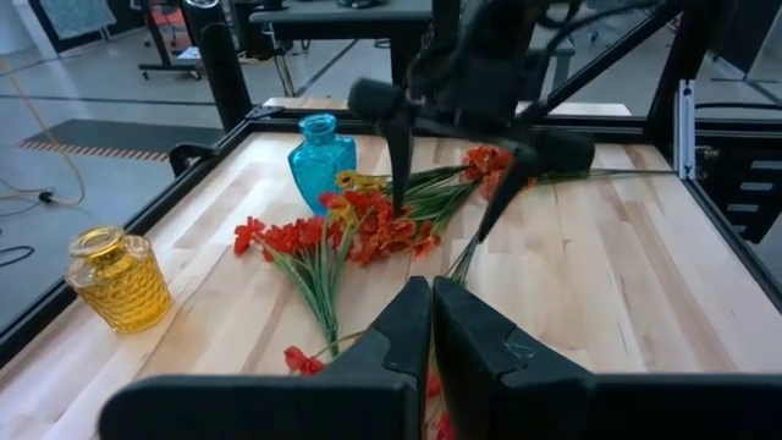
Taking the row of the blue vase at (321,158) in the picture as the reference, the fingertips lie below it.
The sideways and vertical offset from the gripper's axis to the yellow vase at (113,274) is 26.8 centimeters to the left and 11.0 centimeters down.
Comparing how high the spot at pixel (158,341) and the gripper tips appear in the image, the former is lower.
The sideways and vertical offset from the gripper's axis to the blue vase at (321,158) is 10.0 centimeters to the left and 3.5 centimeters down.
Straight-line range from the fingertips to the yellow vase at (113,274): 36.5 centimeters.
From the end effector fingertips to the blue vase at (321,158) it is 39.8 centimeters.
